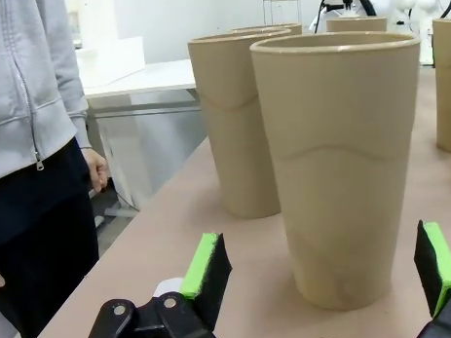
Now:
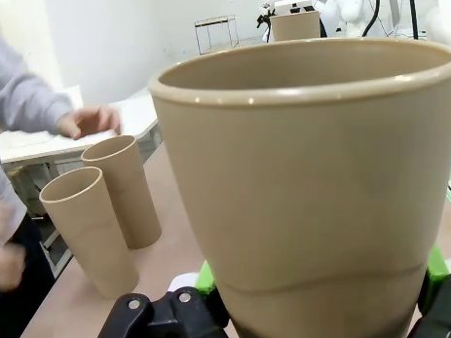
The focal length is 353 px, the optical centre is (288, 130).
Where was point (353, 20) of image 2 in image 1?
[428, 8]
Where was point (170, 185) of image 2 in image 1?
hidden
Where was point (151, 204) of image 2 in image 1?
hidden
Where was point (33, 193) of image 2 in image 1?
hidden
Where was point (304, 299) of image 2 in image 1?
moved
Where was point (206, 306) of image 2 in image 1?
on the gripper
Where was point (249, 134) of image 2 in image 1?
moved
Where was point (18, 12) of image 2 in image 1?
out of view
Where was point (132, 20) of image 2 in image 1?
out of view
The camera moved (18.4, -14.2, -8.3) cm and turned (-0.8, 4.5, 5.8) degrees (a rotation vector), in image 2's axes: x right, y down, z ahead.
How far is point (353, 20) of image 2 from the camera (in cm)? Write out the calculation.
Same point in image 1: (428, 8)
Lens distortion: too large to triangulate
Depth ≈ 184.4 cm
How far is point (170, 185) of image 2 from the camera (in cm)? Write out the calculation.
Same point in image 1: hidden, so can't triangulate
Depth ≈ 67.9 cm
